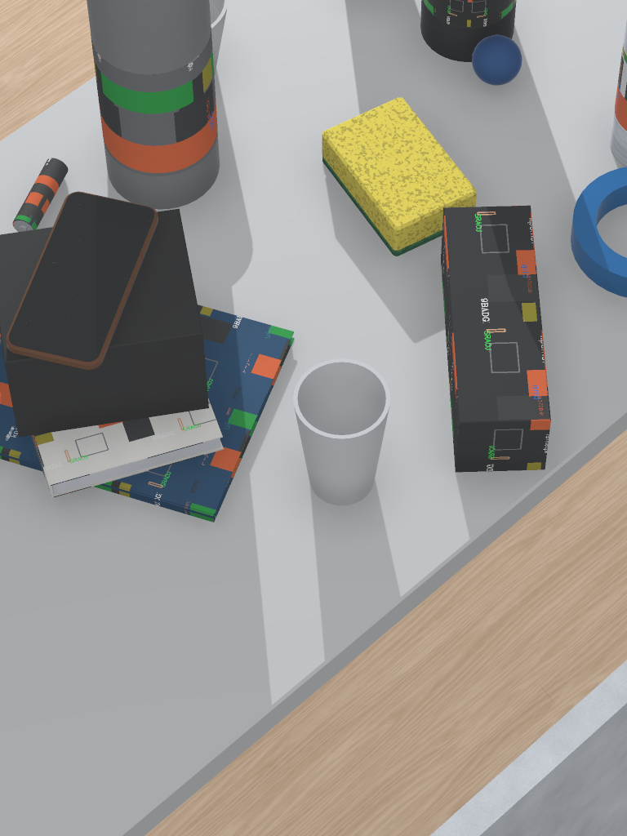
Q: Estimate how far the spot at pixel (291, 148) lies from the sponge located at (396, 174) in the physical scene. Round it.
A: About 0.1 metres apart.
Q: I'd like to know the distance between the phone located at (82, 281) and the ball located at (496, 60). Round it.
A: They're about 0.4 metres apart.
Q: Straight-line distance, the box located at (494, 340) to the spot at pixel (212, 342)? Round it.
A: roughly 0.2 metres
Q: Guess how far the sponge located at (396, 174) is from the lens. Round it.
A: Estimated at 1.9 metres.
